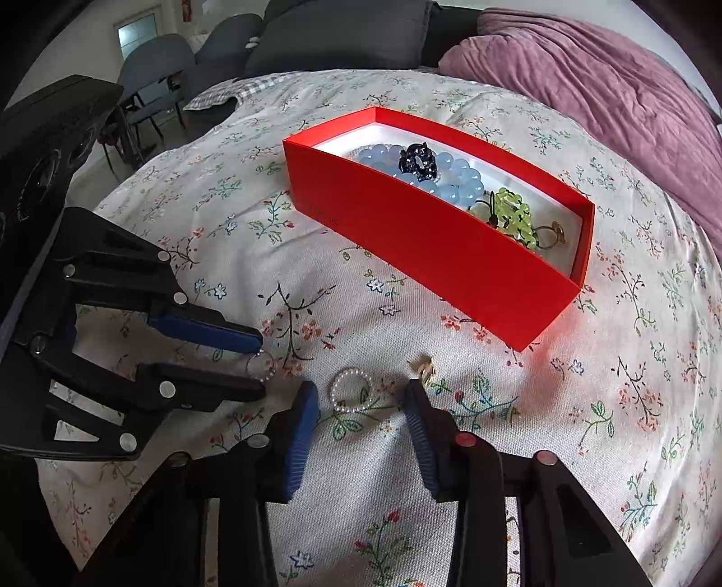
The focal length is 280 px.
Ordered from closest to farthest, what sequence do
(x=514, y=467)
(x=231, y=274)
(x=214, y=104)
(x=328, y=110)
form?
(x=514, y=467) → (x=231, y=274) → (x=328, y=110) → (x=214, y=104)

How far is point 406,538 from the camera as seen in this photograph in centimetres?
8.2

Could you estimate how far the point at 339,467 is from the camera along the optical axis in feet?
0.331

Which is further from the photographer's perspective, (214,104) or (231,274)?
(214,104)

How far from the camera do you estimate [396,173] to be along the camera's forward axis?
0.473ft

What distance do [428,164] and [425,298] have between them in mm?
78

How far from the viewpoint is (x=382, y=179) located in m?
0.117

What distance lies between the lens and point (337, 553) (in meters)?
0.081

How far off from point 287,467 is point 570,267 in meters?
0.144

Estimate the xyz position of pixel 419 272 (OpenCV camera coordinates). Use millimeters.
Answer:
(30, -24, 143)

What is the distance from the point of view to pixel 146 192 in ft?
0.815

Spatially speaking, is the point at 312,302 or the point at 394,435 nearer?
the point at 394,435

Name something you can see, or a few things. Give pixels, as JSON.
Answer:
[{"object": "gold ring", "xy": [553, 235]}]

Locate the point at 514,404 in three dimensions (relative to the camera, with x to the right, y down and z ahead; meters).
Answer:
(0.069, 0.039, 0.108)

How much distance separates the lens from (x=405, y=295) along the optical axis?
5.63 inches

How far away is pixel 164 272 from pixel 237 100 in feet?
2.397

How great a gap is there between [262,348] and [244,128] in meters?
0.420

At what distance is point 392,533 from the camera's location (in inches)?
3.31
